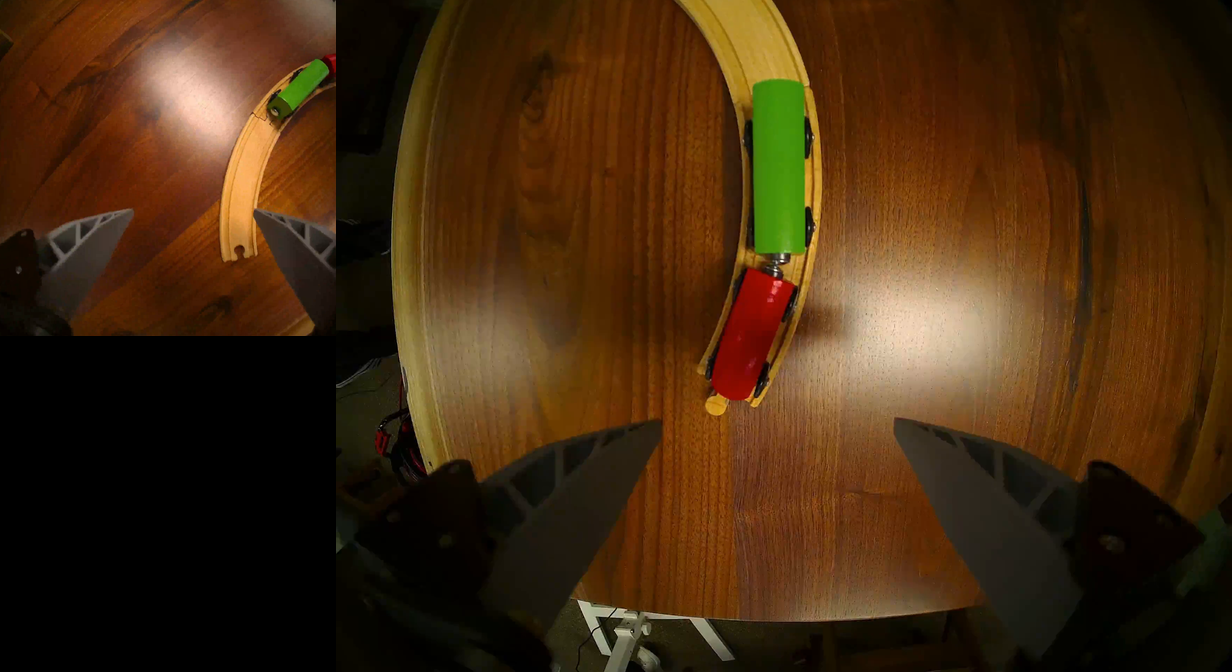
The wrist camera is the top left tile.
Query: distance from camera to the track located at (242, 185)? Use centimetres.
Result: 18 centimetres
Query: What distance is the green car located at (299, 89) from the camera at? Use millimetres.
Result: 156 millimetres
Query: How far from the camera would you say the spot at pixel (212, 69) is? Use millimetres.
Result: 203 millimetres
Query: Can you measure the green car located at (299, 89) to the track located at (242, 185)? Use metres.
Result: 0.12 metres
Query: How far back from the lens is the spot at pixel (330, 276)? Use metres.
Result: 0.04 metres
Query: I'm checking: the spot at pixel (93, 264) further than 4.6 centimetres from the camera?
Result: yes
